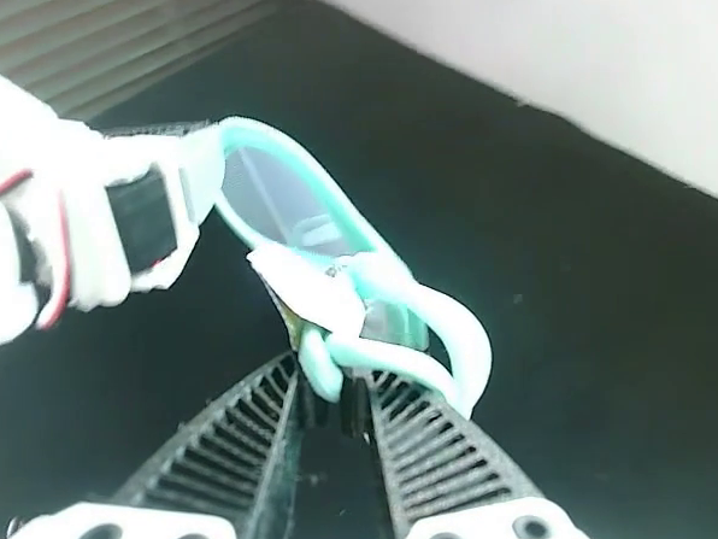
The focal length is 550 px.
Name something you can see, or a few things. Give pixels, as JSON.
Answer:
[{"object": "pouch", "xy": [269, 203]}]

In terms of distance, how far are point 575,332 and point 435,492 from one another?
384mm

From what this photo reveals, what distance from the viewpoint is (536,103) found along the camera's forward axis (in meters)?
0.601

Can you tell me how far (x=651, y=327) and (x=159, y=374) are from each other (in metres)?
0.395

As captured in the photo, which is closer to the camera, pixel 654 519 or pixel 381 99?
pixel 654 519

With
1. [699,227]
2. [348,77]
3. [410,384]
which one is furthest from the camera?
[348,77]

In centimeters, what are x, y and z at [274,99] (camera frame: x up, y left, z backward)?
(20.9, 10.4, -67.3)

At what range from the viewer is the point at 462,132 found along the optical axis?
0.601 meters

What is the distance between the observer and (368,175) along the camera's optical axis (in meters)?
0.576

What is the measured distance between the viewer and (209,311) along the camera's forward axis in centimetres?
48.4

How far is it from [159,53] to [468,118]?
377 mm

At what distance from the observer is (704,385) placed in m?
0.398

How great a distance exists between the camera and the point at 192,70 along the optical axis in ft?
2.379

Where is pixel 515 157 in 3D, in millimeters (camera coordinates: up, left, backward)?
(116, -161, -569)

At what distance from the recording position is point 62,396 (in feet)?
1.468

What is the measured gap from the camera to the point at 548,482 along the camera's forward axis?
368 millimetres

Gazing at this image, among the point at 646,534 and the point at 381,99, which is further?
the point at 381,99
